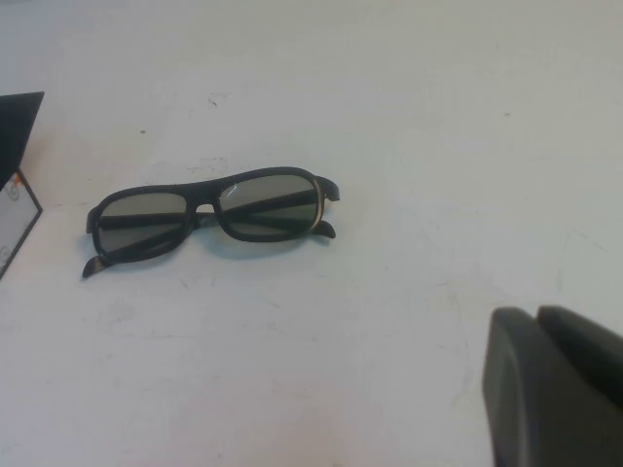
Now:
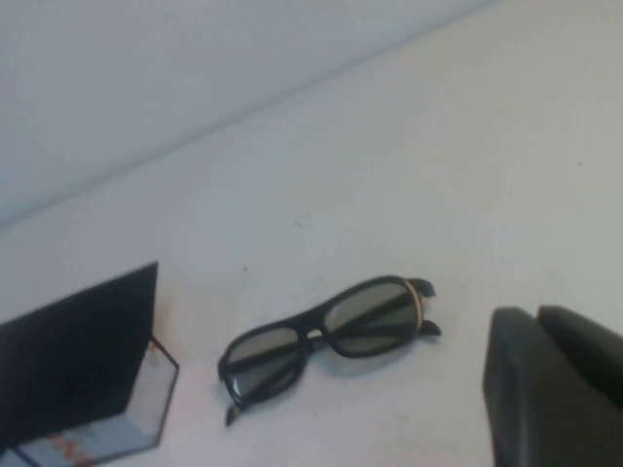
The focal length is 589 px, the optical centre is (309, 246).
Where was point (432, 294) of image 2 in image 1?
[336, 198]
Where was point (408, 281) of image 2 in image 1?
[316, 179]
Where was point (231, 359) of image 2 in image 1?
[105, 213]
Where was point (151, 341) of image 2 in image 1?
[16, 173]
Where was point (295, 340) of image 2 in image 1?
[182, 210]
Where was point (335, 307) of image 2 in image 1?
[235, 186]
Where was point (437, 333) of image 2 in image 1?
[331, 235]
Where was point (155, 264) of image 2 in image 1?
[40, 94]
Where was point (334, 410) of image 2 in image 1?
[207, 286]
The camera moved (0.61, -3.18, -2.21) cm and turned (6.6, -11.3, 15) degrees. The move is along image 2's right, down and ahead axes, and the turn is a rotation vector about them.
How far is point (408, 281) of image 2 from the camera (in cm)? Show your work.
Same point in image 1: (316, 179)
Lens distortion: small
With the camera's turn undone = (316, 179) rotated by (-6.6, 11.3, -15) degrees = (423, 231)
Disparity in y = 231 − 281 = -50 px
Pixels from centre = 231 − 246 = -15 px
Depth = (focal length × move down − pixels from centre × move ahead) / disparity = (589 × (-3.18) − (-15) × (-2.21)) / (-50) = (-1873.02 − 33.15) / (-50) = -1906.17 / (-50) = 38.1 cm
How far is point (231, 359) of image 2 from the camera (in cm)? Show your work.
Same point in image 1: (105, 213)
Lens distortion: small
With the camera's turn undone = (105, 213) rotated by (-6.6, 11.3, -15) degrees = (234, 317)
Disparity in y = 317 − 359 = -42 px
Pixels from centre = 317 − 246 = 71 px
Depth = (focal length × move down − pixels from centre × move ahead) / disparity = (589 × (-3.18) − 71 × (-2.21)) / (-42) = (-1873.02 − (-156.91)) / (-42) = -1716.11 / (-42) = 40.9 cm
